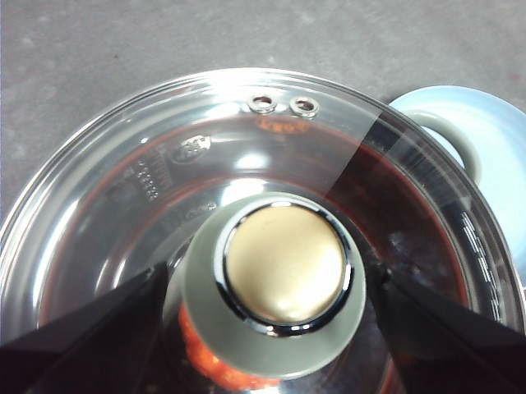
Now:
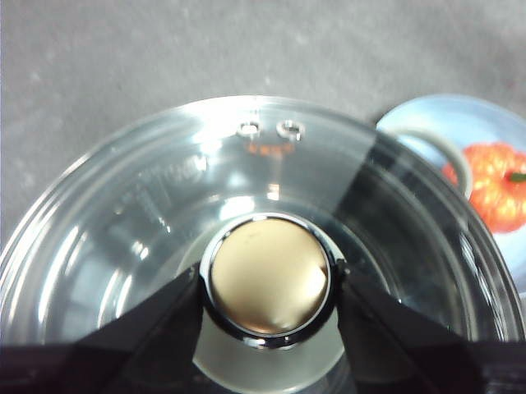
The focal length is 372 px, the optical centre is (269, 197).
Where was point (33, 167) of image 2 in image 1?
[24, 136]
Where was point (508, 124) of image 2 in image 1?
[511, 118]
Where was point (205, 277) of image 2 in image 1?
[219, 263]
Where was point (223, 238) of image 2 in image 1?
[238, 224]
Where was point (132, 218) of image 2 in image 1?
[131, 196]
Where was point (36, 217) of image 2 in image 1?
[32, 190]
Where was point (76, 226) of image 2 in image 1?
[74, 202]
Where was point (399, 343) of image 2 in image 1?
on the gripper
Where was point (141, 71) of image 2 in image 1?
[140, 42]
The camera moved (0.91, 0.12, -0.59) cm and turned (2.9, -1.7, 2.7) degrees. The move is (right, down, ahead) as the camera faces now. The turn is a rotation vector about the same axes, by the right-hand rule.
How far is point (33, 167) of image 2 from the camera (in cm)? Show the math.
In image 1: (24, 136)
Lens distortion: small
Without the rotation = (24, 136) rotated by (-2.9, 1.7, -2.7) degrees = (39, 167)
Disparity in x = 39 - 33 = 6 px, too small to triangulate
Depth by eye: about 35.2 cm
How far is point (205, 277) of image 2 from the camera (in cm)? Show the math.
In image 1: (219, 263)
Lens distortion: small
Without the rotation = (219, 263) rotated by (-2.9, 1.7, -2.7) degrees = (233, 284)
Disparity in x = 233 - 205 = 28 px
Pixels from centre = 233 - 269 = -36 px
Depth = (focal length * move right - pixels from centre * move ahead) / disparity = (372 * 0.91 - (-36) * (-0.59)) / 28 = (338.52 - 21.24) / 28 = 317.28 / 28 = 11.3 cm
